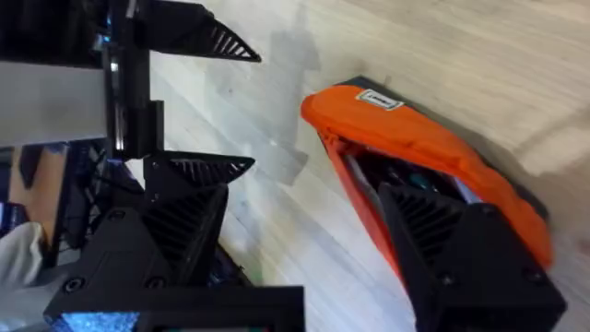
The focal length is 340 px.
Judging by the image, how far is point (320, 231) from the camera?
0.394m

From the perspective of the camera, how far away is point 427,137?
0.757 ft

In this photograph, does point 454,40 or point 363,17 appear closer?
point 454,40

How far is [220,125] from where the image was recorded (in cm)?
50.1

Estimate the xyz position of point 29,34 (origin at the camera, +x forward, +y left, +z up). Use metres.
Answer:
(0.278, 0.223, 0.105)

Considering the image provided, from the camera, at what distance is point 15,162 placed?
1.699 metres

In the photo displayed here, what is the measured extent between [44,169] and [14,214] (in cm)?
47.3

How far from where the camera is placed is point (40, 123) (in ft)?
0.785

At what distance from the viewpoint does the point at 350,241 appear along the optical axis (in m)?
0.367

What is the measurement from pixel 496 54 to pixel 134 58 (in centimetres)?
29.5

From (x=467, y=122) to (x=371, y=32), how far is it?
13.0 cm

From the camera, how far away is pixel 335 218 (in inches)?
14.93

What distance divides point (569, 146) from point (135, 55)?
342 mm

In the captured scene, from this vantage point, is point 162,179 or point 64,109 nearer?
point 64,109

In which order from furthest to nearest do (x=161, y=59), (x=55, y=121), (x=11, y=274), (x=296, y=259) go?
(x=11, y=274) → (x=161, y=59) → (x=296, y=259) → (x=55, y=121)

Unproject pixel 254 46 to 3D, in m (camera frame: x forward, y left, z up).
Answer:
(0.445, 0.058, 0.152)

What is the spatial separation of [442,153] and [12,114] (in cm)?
28.5

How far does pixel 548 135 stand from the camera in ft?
0.822

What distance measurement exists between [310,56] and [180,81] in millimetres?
274

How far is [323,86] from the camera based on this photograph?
379mm

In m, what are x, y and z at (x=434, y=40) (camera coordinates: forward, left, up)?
(0.299, -0.120, 0.108)

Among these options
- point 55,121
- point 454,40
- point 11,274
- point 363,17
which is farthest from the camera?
point 11,274

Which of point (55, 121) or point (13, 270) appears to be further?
point (13, 270)
